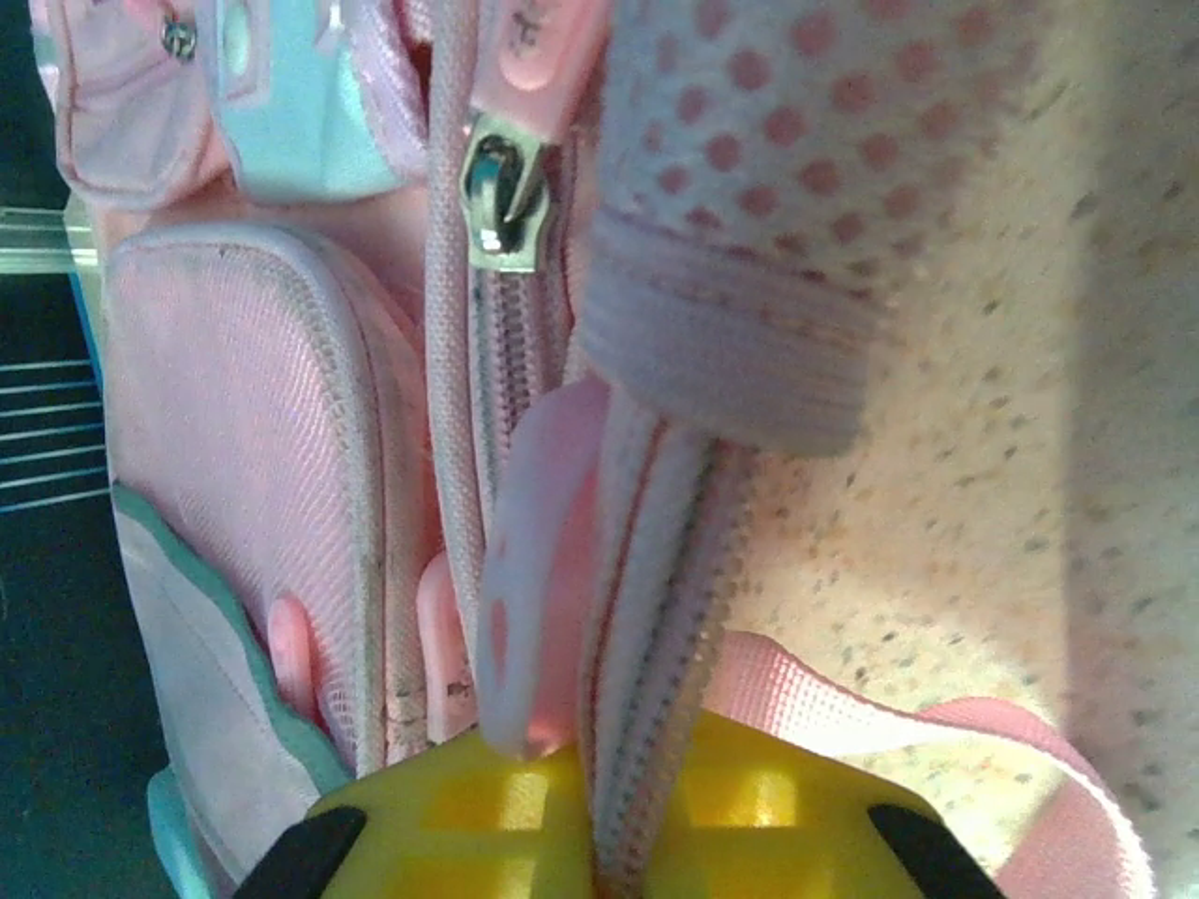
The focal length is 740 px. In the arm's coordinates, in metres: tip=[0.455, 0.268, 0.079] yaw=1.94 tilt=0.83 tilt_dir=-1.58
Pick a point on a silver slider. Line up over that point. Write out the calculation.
Silver slider: at (503, 197)
Spot straight below the gripper: (852, 597)
Gap right in the image: about -0.020 m
Gap up in the image: about 0.068 m
Image right, in the arm's axes = (cos(yaw), sin(yaw)) = (cos(1.94), sin(1.94)) = (-0.361, 0.933)
Image up, in the arm's axes = (-sin(yaw), cos(yaw)) = (-0.933, -0.361)
Move = gap right * image right + gap up * image up = -0.020 * (-0.361, 0.933) + 0.068 * (-0.933, -0.361) = (-0.056, -0.043) m
New position = tip + move = (0.455, 0.268) + (-0.056, -0.043) = (0.399, 0.225) m
Length of the move = sqrt((-0.056)^2 + (-0.043)^2) = 0.071 m
Lined up before the move (within 0.02 m)? 0.071 >= 0.02, so no
